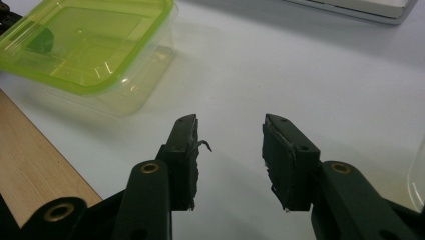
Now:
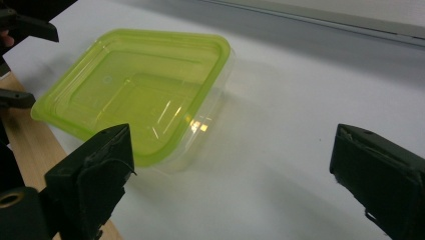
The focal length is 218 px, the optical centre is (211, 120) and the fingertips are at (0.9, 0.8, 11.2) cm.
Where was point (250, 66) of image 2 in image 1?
[197, 28]
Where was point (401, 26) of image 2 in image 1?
out of view
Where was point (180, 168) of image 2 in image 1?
[128, 112]
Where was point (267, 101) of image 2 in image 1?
[211, 57]
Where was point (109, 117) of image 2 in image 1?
[66, 69]
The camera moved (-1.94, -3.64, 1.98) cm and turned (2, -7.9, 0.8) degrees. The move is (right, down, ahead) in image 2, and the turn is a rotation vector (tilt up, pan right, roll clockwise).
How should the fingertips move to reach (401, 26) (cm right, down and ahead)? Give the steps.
Match in image 1: out of view, so can't triangulate
Depth ≈ 16.5 cm
Right of the camera = (x - centre x) · depth / focal length = (401 - 211) · 16.5 / 218 = 14.4 cm
Down from the camera = (y - centre y) · depth / focal length = (26 - 120) · 16.5 / 218 = -7.1 cm
Offset = (right, down, depth) - fingertips = (14.4, -7.1, 16.5) - (0.9, 0.8, 11.2) = (13.5, -7.9, 5.3) cm
Would the fingertips close on that exact spot? no
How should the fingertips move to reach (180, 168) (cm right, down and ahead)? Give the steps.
Match in image 1: (128, 112)
Lens distortion: small
With the camera's turn undone = (128, 112) rotated by (-2, 7.9, -0.8) degrees = (161, 121)
Shift in y = 121 - 168 = -47 px
Pixels from centre = 121 - 120 = 1 px
Depth = (focal length · move down - pixels from centre · move ahead) / shift = (218 · (-3.64) - 1 · 1.98) / (-47) = (-793.52 - 1.98) / (-47) = -795.5 / (-47) = 16.9 cm
Right of the camera = (x - centre x) · depth / focal length = (180 - 211) · 16.9 / 218 = -2.4 cm
Down from the camera = (y - centre y) · depth / focal length = (168 - 120) · 16.9 / 218 = 3.7 cm
Offset = (right, down, depth) - fingertips = (-2.4, 3.7, 16.9) - (0.9, 0.8, 11.2) = (-3.3, 2.9, 5.7) cm
Would the fingertips close on that exact spot? no
